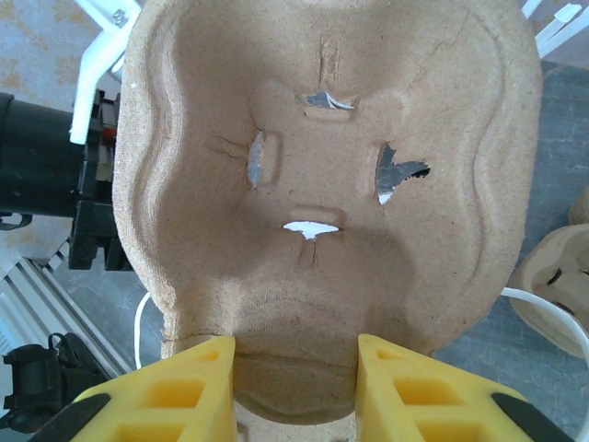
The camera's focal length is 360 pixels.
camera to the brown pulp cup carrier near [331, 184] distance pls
130 mm or so.
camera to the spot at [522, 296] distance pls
337 mm or so.
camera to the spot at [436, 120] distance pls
104 mm or so.
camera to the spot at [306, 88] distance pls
124 mm or so.
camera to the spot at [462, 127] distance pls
92 mm or so.
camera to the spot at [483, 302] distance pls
88 mm or so.
